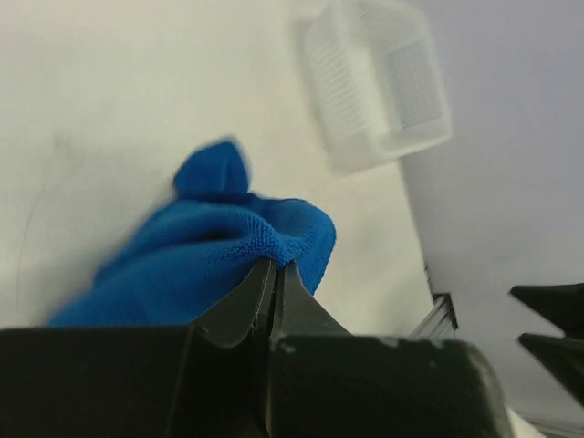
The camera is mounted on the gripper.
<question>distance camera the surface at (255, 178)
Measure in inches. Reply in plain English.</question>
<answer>The camera sees the surface at (255, 178) at a depth of 18.9 inches.</answer>
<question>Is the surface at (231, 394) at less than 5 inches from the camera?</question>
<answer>yep</answer>
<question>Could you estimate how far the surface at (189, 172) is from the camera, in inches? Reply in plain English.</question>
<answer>The z-distance from the camera to the surface at (189, 172) is 16.0 inches.</answer>
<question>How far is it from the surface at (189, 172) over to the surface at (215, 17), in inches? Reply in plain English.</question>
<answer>Between the surface at (189, 172) and the surface at (215, 17), the distance is 8.8 inches.</answer>
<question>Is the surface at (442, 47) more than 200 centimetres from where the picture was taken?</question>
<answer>nope</answer>
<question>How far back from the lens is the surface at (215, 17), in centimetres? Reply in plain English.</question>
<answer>The estimated depth of the surface at (215, 17) from the camera is 47.0 centimetres.</answer>
